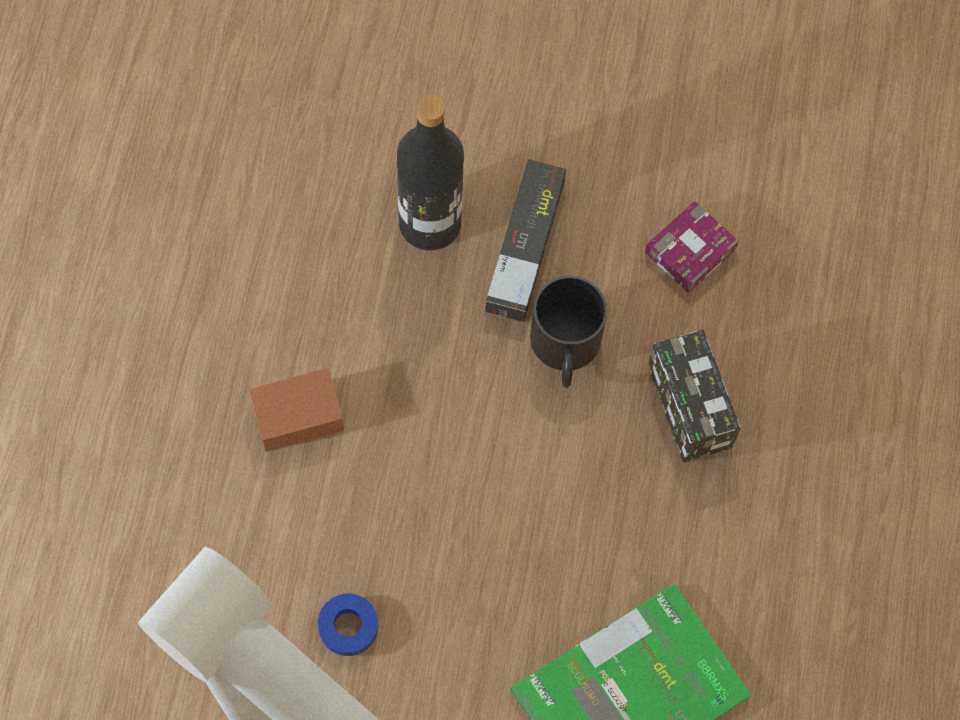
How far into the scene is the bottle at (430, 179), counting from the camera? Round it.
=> Around 2.4 meters
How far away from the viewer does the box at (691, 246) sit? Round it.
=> Around 2.6 meters
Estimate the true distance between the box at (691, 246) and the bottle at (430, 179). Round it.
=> Around 0.4 meters
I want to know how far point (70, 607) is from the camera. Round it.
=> Around 2.4 meters
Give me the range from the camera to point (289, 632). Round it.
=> Around 2.4 meters
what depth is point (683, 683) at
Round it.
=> Around 2.4 meters
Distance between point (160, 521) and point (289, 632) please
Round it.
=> Around 0.2 meters
